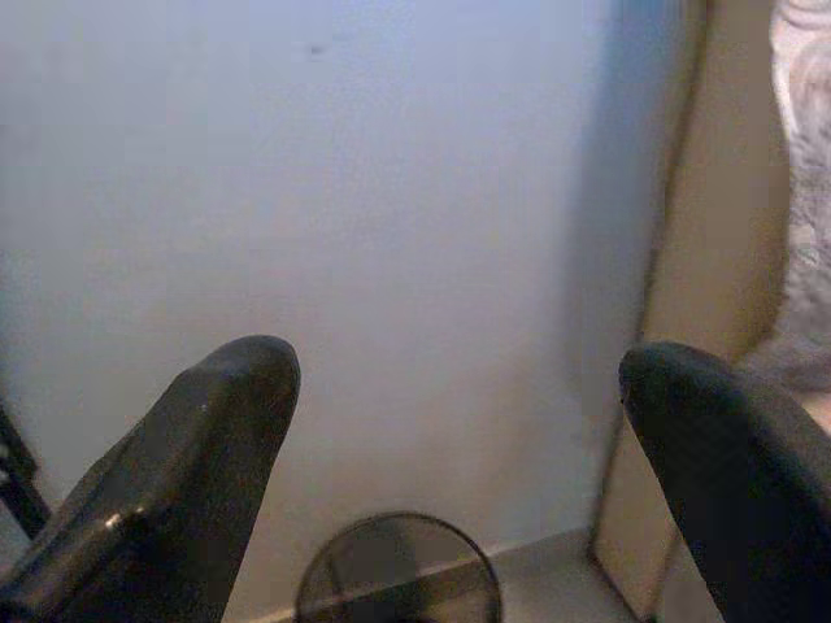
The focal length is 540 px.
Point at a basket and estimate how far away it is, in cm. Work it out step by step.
Pixel: (396, 570)
Endpoints: (308, 567), (491, 567)
Span in pixels = 491 - 308 = 183 px
Real span ≈ 26.8 cm
Depth = focal length · real span / span in pixels = 540 · 26.8 / 183 = 79.1 cm
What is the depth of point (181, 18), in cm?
39.9
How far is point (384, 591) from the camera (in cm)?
78.9
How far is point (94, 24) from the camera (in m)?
0.39
